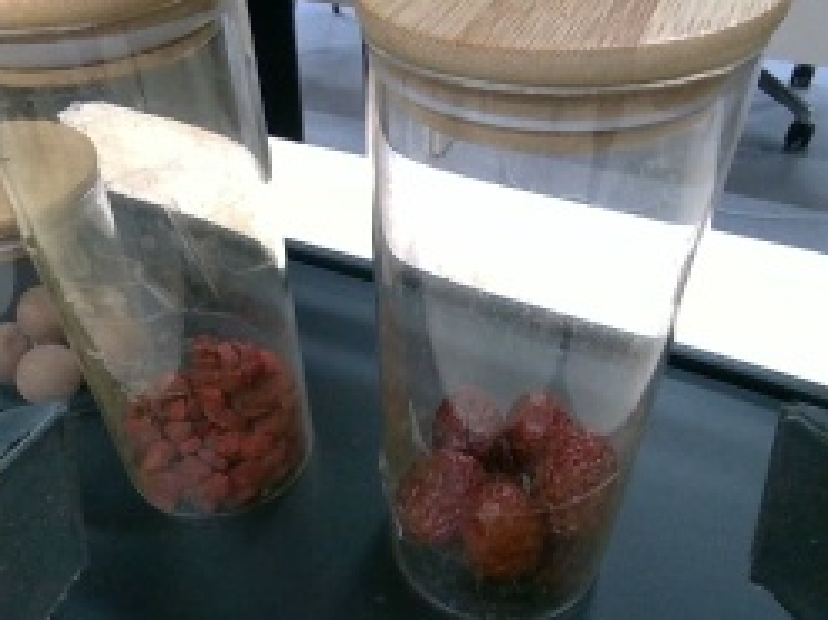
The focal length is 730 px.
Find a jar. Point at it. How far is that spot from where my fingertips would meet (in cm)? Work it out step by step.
Where the fingertips would meet: pixel (405, 421), depth ≈ 11.2 cm
Jar: pixel (105, 55), depth ≈ 13.6 cm
Ahead = object depth - fingertip depth = 13.6 - 11.2 = 2.4 cm
Right of the fingertips ≈ -5.4 cm
Down from the fingertips ≈ -6.7 cm
Distance = √(ahead² + right² + down²) = √(2.4² + (-5.4)² + (-6.7)²) = 8.9 cm
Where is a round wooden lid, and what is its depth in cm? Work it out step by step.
Pixel: (544, 31)
Edge pixels: (363, 31), (772, 31)
Size in pixels = 772 - 363 = 409 px
True size ≈ 5.8 cm
Distance = focal length × true size / size in pixels = 730 × 5.8 / 409 = 10.4 cm
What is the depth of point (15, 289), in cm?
23.2
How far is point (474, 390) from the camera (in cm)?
14.4
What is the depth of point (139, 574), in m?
0.22
